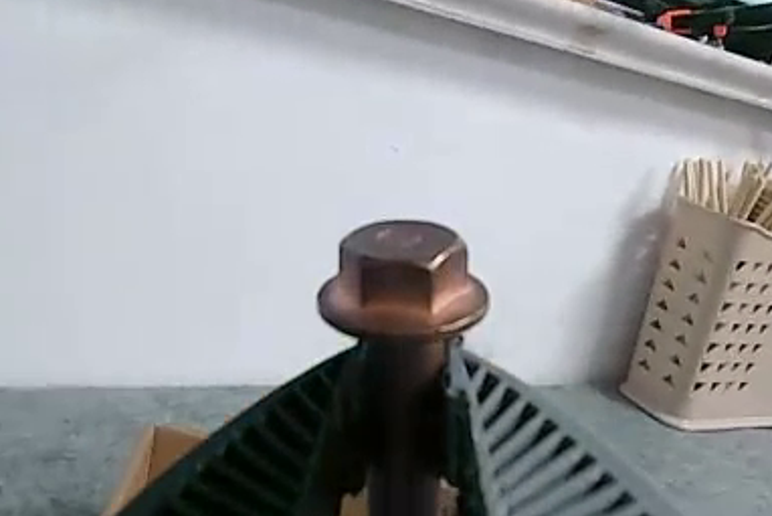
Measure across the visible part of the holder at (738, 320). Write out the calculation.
Physical span ≈ 16.1 cm
Opposite edges: (705, 429), (763, 229)
Span in pixels = √((763 − 705)² + (429 − 229)²) = 208 px
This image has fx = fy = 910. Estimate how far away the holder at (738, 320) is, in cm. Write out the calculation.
Depth = focal length × physical span ÷ span in pixels = 910 × 16.1 ÷ 208 = 70.4 cm
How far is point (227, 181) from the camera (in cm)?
50.7
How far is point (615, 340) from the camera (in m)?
0.715
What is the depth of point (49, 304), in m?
0.476
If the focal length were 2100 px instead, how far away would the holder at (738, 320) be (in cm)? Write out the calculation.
Depth = focal length × physical span ÷ span in pixels = 2100 × 16.1 ÷ 208 = 162.5 cm
